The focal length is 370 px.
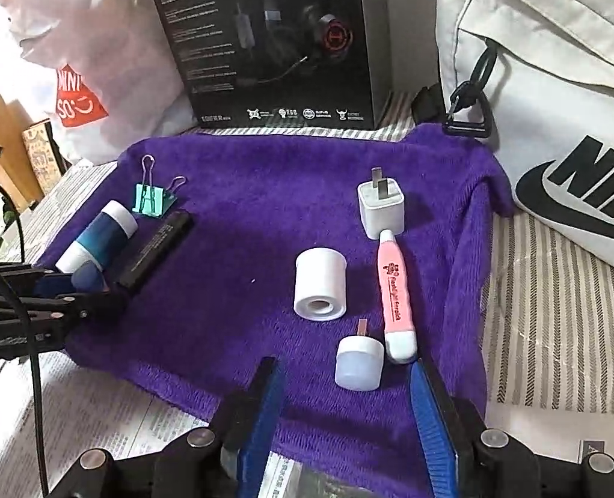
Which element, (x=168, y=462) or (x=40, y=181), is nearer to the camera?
(x=168, y=462)

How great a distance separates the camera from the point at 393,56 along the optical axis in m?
0.358

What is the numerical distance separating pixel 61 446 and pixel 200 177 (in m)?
0.255

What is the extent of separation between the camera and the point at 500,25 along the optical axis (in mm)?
168

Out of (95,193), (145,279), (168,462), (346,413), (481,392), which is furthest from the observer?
(95,193)

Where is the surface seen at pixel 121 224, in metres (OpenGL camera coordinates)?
(-0.152, 0.022, -0.275)

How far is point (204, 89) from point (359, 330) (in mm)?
316

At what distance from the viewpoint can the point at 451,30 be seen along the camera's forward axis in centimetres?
19.2

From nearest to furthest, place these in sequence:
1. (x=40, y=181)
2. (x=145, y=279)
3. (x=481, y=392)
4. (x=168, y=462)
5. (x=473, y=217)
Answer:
(x=168, y=462), (x=481, y=392), (x=473, y=217), (x=145, y=279), (x=40, y=181)

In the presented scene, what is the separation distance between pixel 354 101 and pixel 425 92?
74mm

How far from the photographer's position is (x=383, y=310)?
0.204 metres

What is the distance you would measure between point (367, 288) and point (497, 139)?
127 mm

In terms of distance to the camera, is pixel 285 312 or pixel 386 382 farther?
pixel 285 312

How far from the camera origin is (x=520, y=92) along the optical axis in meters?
0.172

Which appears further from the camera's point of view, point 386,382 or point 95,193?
point 95,193

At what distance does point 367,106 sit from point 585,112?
20.6 cm

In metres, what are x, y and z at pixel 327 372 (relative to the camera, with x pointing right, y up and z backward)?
(0.010, -0.065, -0.186)

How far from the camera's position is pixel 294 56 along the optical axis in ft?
0.999

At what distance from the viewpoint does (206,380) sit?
198 mm

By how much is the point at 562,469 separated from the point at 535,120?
184mm

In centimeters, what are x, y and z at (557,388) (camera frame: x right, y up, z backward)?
(13.1, -7.3, -15.2)

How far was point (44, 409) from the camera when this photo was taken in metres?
0.208

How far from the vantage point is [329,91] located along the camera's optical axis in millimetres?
323
